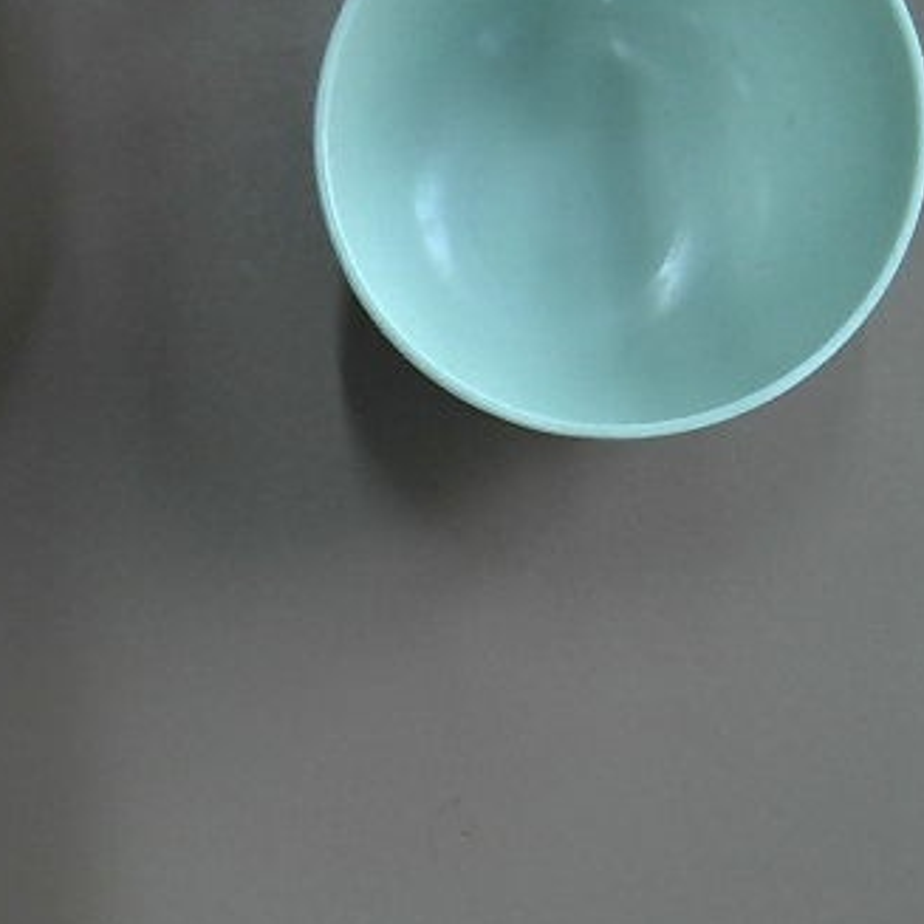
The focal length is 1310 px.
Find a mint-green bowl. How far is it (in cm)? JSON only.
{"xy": [623, 190], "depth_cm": 34.1}
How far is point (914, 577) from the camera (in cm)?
34.7
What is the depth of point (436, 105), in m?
0.34
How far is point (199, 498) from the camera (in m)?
0.35
